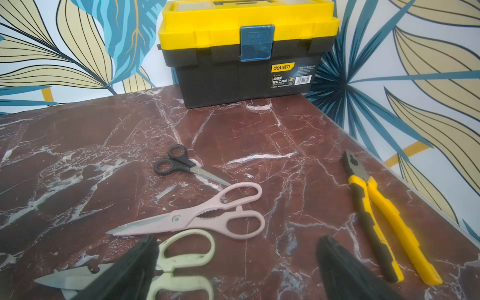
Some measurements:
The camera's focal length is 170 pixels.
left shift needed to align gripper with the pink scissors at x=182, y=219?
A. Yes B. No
A
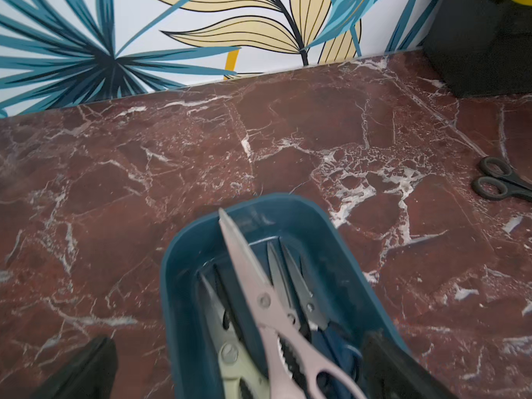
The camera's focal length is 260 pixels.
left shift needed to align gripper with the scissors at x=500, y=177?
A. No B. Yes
A
